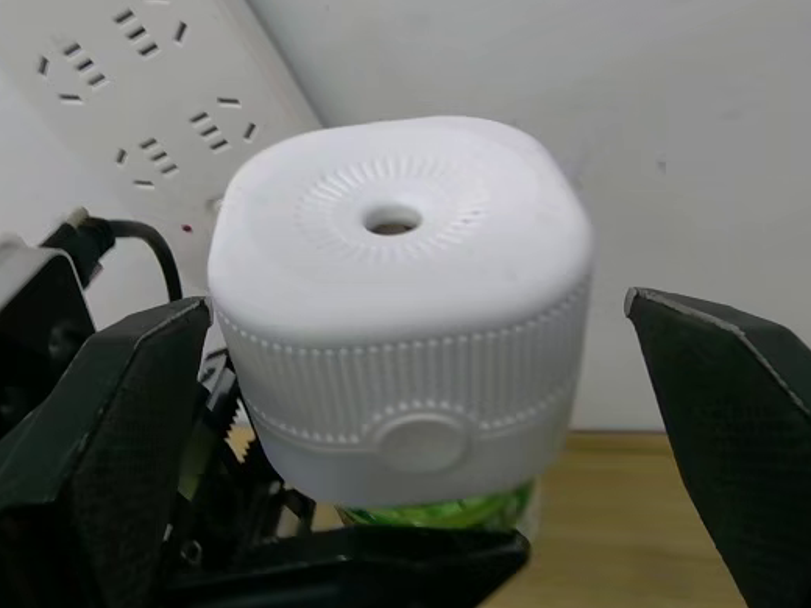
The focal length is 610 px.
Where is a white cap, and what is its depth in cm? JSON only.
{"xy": [400, 268], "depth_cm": 8.0}
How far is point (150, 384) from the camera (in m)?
0.077
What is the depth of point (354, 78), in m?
0.226
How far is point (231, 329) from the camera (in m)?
0.084
